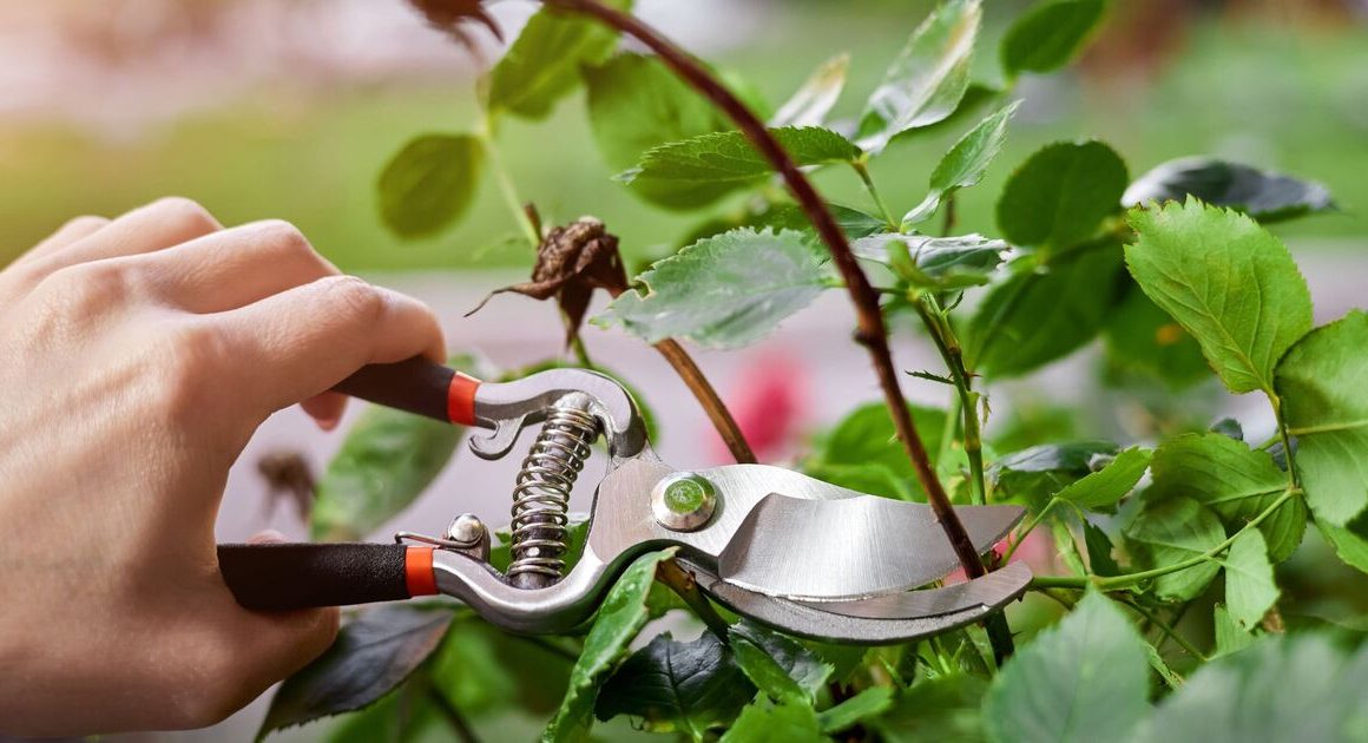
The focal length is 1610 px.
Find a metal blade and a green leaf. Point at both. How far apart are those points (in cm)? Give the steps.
Metal blade: at (874, 609), depth ≈ 34.7 cm
Green leaf: at (728, 164), depth ≈ 35.5 cm
Gap in the image plane ≈ 10.2 cm
Depth gap = 35.5 − 34.7 = 0.8 cm
Distance = √(gap in the image plane² + depth gap²) = √(10.2² + 0.8²) = 10.2 cm
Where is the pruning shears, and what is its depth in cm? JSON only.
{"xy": [630, 518], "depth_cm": 37.0}
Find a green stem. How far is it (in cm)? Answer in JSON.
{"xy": [1168, 570], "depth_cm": 34.3}
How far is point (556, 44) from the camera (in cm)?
44.8
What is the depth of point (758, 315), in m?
0.301
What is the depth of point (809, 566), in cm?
35.0
